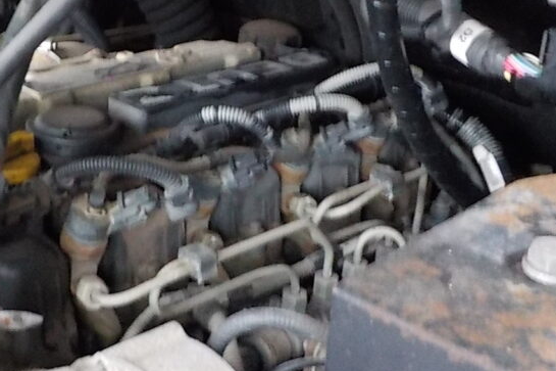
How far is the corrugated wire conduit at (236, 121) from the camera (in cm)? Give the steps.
Endpoints: (198, 113), (275, 141)
Physical size ≈ 6.4 cm
Size in the image = √((275 − 198)² + (141 − 113)²) = 82 px
Focal length ≈ 900 px
Depth = focal length × physical size ÷ size in the image = 900 × 6.4 ÷ 82 = 70.2 cm
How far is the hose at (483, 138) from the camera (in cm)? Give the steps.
Endpoints: (446, 111), (512, 174)
Physical size ≈ 7.9 cm
Size in the image = √((512 − 446)² + (174 − 111)²) = 91 px
Depth = focal length × physical size ÷ size in the image = 900 × 7.9 ÷ 91 = 78.1 cm
